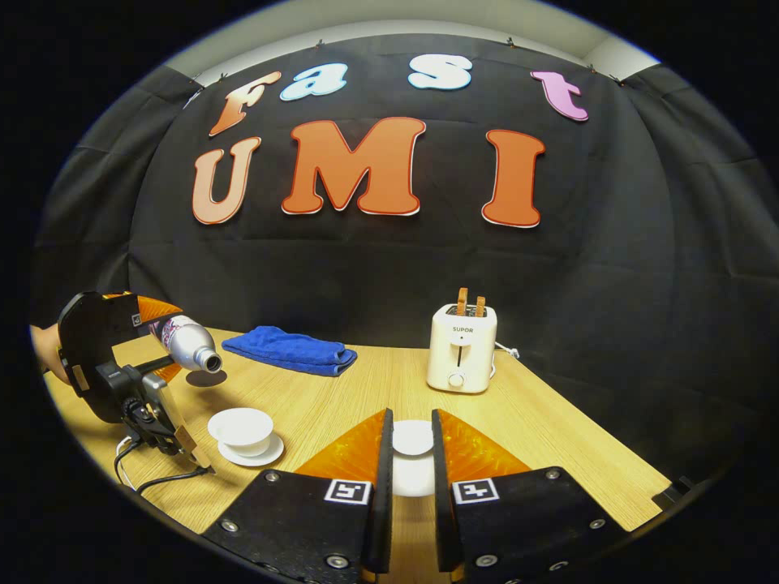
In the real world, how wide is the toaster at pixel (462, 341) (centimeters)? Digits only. 11.9
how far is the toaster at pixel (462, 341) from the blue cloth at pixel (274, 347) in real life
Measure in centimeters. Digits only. 47.2
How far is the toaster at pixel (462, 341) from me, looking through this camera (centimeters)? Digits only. 43.8
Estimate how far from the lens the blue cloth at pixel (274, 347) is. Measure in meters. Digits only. 0.599
